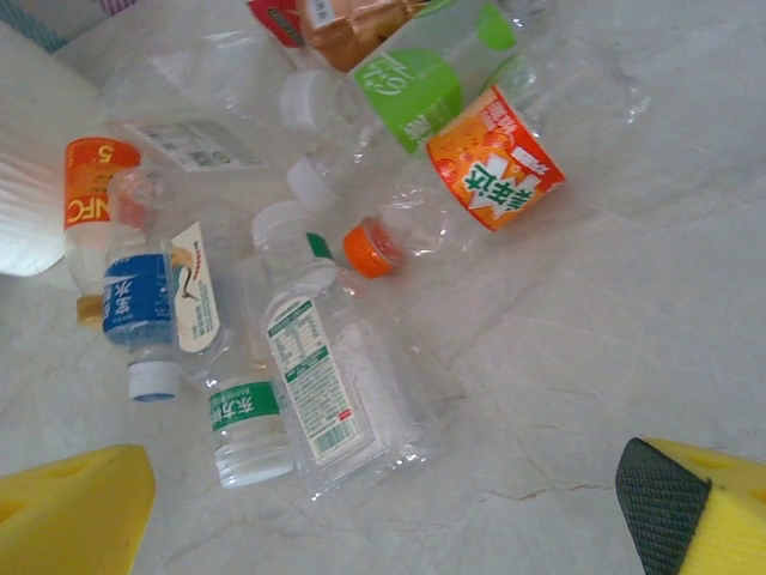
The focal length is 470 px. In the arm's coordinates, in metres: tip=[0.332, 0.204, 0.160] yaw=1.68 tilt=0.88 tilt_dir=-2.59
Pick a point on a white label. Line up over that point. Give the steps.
White label: at (323, 394)
Spot straight below the gripper: (533, 450)
Offset right in the image ~ -0.076 m
Offset up in the image ~ 0.024 m
Image right, in the arm's axes = (cos(yaw), sin(yaw)) = (cos(1.68), sin(1.68)) = (-0.109, 0.994)
Image up, in the arm's axes = (-sin(yaw), cos(yaw)) = (-0.994, -0.109)
Move = offset right * image right + offset up * image up = -0.076 * (-0.109, 0.994) + 0.024 * (-0.994, -0.109) = (-0.016, -0.078) m
Goal = tip + move = (0.332, 0.204) + (-0.016, -0.078) = (0.316, 0.126) m
Distance to move = sqrt((-0.016)**2 + (-0.078)**2) = 0.080 m
Already lined up (within 0.02 m)? 0.080 >= 0.02, so no
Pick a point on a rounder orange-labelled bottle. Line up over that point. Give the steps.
Rounder orange-labelled bottle: at (491, 169)
Spot straight below the gripper: (533, 450)
Offset right in the image ~ 0.006 m, ignoring height (the point only appears left of the landing spot because of the viewpoint)
Offset up in the image ~ 0.116 m
Image right, in the arm's axes = (cos(yaw), sin(yaw)) = (cos(1.68), sin(1.68)) = (-0.109, 0.994)
Image up, in the arm's axes = (-sin(yaw), cos(yaw)) = (-0.994, -0.109)
Move = offset right * image right + offset up * image up = 0.006 * (-0.109, 0.994) + 0.116 * (-0.994, -0.109) = (-0.116, -0.007) m
Goal = tip + move = (0.332, 0.204) + (-0.116, -0.007) = (0.216, 0.197) m
Distance to move = sqrt((-0.116)**2 + (-0.007)**2) = 0.116 m
Already lined up (within 0.02 m)? 0.116 >= 0.02, so no
